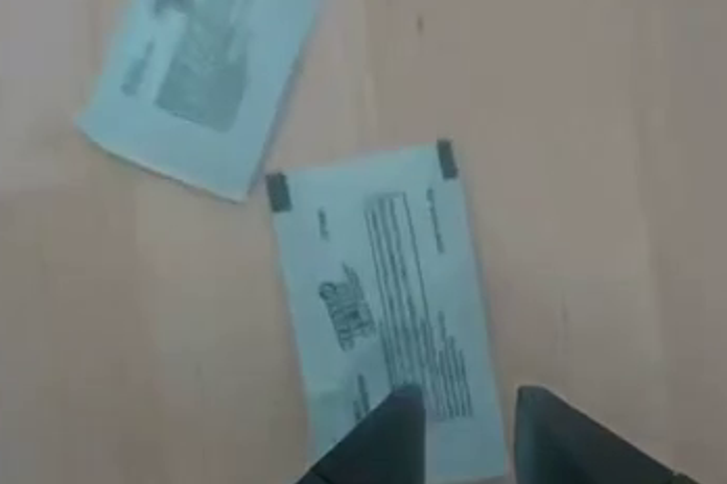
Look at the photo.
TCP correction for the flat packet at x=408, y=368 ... Left by 0.9 cm, up by 0.3 cm.
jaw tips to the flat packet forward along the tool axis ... 1.8 cm.
